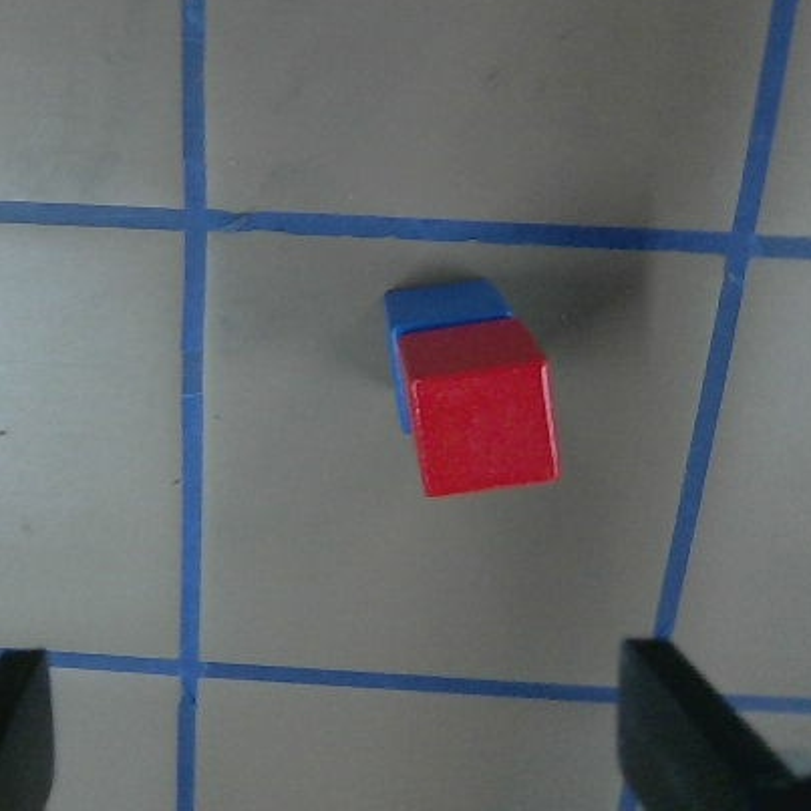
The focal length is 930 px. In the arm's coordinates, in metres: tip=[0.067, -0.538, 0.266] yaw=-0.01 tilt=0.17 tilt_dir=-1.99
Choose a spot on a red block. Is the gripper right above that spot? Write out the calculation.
Red block: pixel (477, 377)
Where the gripper would land: (328, 307)
Gap right in the image ≈ 0.053 m
Gap up in the image ≈ -0.003 m
Image right, in the arm's axes = (cos(yaw), sin(yaw)) = (cos(-0.01), sin(-0.01)) = (1.000, -0.010)
Image up, in the arm's axes = (-sin(yaw), cos(yaw)) = (0.010, 1.000)
Move = gap right · image right + gap up · image up = 0.053 · (1.000, -0.010) + (-0.003) · (0.010, 1.000) = (0.053, -0.004) m
Target = tip + move = (0.067, -0.538) + (0.053, -0.004) = (0.120, -0.542) m
Length of the move = √(0.053² + (-0.004)²) = 0.053 m
Lined up (within 0.02 m)? 0.053 ≥ 0.02, so no
